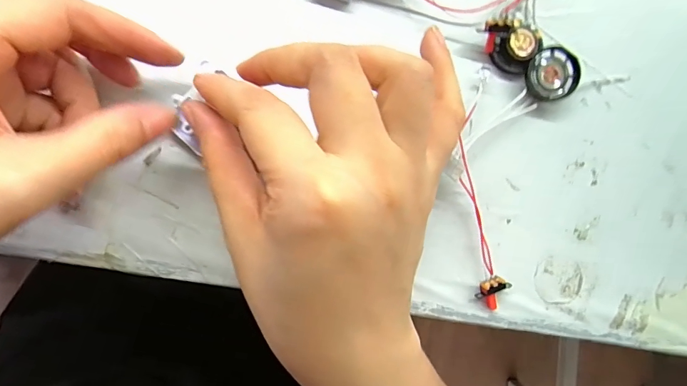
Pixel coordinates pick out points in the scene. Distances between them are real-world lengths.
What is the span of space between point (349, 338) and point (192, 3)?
0.184m

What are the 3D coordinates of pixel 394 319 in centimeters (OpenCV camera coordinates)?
(1.9, 4.8, 15.4)

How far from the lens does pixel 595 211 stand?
20.6cm

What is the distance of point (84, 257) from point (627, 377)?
1081mm

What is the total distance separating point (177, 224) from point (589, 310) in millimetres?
206

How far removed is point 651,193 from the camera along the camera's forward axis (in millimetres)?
207

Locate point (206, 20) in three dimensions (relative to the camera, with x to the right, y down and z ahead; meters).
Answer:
(-0.073, -0.092, 0.217)

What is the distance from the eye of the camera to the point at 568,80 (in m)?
0.199

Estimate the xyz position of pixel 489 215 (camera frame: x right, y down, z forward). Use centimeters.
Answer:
(7.3, 1.1, 20.2)

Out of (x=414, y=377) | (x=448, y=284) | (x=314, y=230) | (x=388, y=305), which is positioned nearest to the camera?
(x=314, y=230)

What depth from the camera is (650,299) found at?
0.678ft

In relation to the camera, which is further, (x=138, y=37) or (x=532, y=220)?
(x=532, y=220)

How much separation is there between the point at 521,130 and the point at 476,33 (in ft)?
0.172

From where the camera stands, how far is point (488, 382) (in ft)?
3.311

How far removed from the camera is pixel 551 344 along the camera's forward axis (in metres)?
0.877

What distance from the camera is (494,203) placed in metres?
0.203

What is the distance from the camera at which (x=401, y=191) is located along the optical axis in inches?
5.34

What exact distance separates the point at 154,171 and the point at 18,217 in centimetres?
6.3

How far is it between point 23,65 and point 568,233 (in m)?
0.254

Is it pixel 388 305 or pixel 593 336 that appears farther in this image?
pixel 593 336

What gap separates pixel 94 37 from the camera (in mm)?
153

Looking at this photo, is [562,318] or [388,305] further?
[562,318]

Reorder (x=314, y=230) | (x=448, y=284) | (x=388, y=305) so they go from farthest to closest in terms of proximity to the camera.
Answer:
1. (x=448, y=284)
2. (x=388, y=305)
3. (x=314, y=230)
